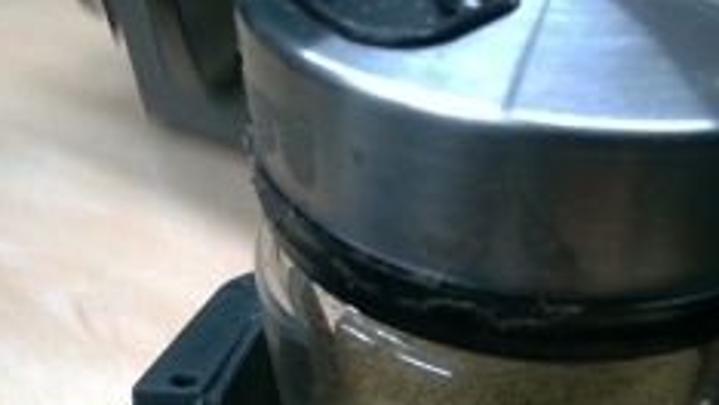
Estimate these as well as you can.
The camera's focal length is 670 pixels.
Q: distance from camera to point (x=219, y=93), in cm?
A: 28 centimetres.
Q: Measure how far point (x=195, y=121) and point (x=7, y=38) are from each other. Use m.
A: 0.22 metres.
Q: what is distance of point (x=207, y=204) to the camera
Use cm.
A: 29 centimetres.
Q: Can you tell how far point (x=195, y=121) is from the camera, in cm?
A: 32 centimetres.
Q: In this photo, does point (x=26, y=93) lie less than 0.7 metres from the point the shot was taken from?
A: Yes.
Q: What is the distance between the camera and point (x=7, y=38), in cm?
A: 46 centimetres.
